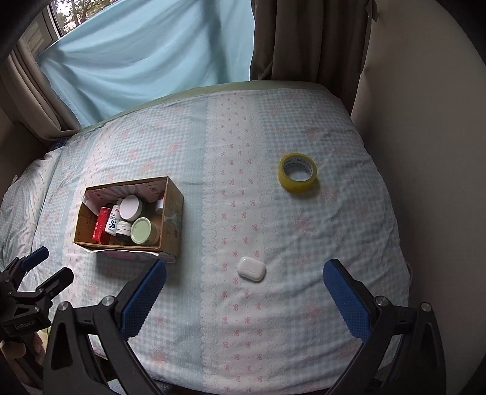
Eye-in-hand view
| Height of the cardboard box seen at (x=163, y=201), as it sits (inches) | 3 |
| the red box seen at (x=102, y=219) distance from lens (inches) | 17 |
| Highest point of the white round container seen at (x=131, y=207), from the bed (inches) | 2 |
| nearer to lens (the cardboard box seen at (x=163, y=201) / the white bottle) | cardboard box |
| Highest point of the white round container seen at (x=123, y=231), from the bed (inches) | 2 |
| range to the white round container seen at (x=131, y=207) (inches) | 16 |
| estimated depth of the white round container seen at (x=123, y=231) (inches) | 16 |
